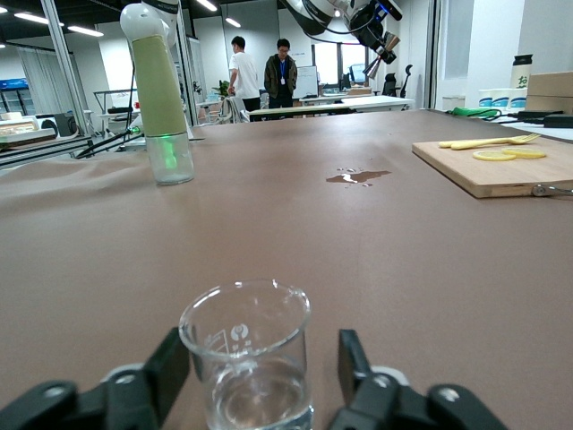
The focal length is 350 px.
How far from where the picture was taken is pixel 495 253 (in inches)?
10.87

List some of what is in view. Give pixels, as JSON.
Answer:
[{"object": "glass", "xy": [248, 358]}]

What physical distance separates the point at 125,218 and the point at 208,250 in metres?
0.18

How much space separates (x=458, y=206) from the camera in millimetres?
383

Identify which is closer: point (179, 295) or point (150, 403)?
point (150, 403)

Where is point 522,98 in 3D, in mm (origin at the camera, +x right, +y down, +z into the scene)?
(898, -451, 1318)

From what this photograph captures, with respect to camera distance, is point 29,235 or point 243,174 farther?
point 243,174

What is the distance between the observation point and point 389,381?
0.11m

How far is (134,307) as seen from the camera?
24.3cm

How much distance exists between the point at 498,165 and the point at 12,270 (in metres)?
0.58

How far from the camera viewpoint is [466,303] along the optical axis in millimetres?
217

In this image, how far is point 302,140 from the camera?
98.4 centimetres

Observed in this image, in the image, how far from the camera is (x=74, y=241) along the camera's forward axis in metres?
0.37

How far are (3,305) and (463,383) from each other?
315 mm

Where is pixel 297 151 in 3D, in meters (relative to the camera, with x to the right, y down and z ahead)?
(0.021, -0.148, 0.796)

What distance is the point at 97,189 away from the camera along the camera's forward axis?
0.60 metres

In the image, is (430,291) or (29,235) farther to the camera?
(29,235)

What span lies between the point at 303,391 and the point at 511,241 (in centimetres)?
23.7
